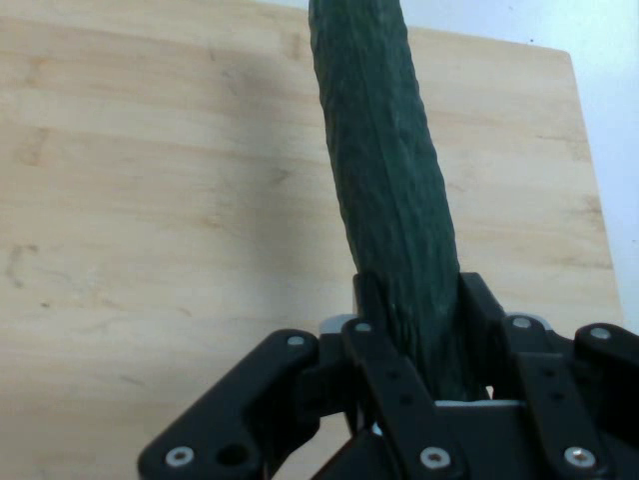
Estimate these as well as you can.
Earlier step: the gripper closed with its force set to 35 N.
How far would I have to move to get from the board at (150, 200) to pixel (479, 428) in a straight line, in mm? No need to be exact.
Answer: Around 233 millimetres
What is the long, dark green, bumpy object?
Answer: It is a cucumber.
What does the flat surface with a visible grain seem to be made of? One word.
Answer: Wood
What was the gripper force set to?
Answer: The gripper force was set to 35 N.
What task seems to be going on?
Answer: The gripper seems to be picking up or placing a vegetable.
